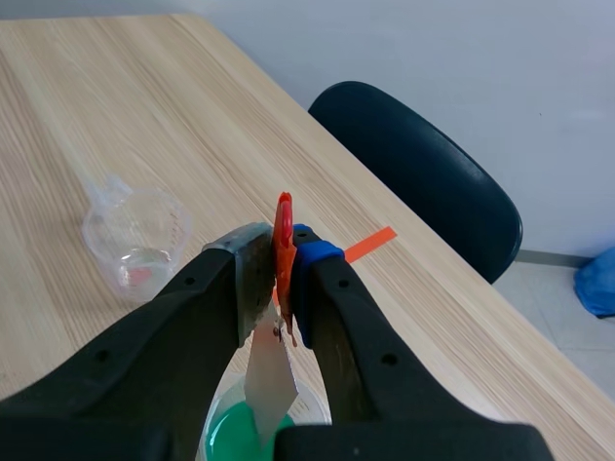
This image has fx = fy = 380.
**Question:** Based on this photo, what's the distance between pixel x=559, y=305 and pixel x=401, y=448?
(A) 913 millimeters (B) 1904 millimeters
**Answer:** B

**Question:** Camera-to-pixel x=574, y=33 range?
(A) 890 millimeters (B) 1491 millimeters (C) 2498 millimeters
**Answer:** A

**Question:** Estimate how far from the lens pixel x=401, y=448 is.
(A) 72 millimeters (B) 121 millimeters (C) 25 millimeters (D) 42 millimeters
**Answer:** D

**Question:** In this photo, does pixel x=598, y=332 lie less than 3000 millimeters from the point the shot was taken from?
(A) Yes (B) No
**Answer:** A

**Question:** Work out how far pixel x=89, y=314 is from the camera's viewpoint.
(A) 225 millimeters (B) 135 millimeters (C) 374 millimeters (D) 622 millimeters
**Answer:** C

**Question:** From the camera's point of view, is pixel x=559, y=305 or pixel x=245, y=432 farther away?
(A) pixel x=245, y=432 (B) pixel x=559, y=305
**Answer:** B

